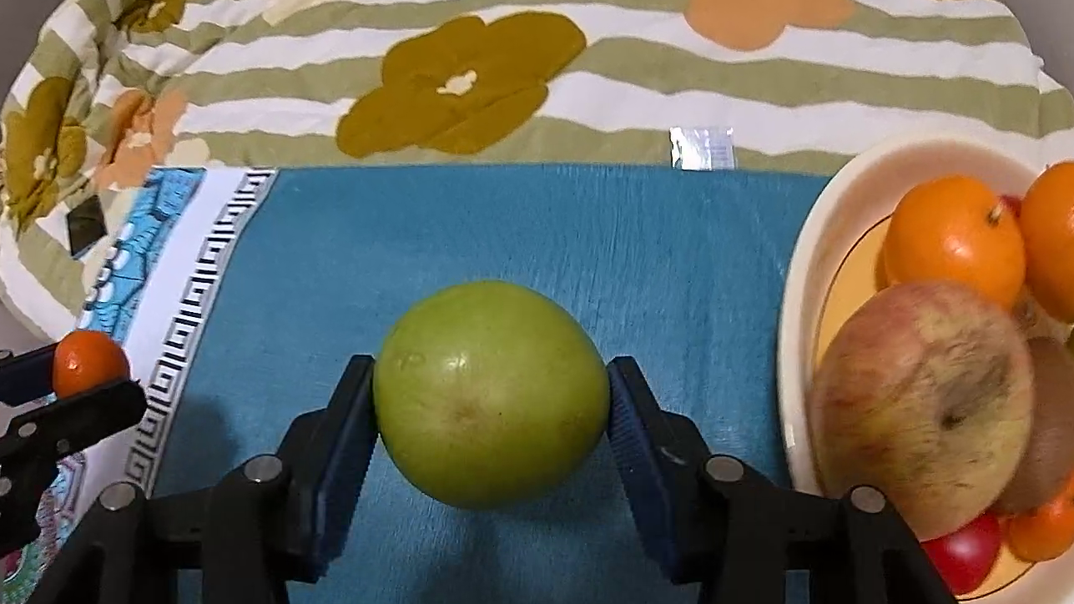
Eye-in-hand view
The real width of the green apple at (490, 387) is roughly 1.9 in.
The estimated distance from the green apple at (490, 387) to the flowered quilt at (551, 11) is 22.9 in.
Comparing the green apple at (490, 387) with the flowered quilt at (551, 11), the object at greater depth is the flowered quilt.
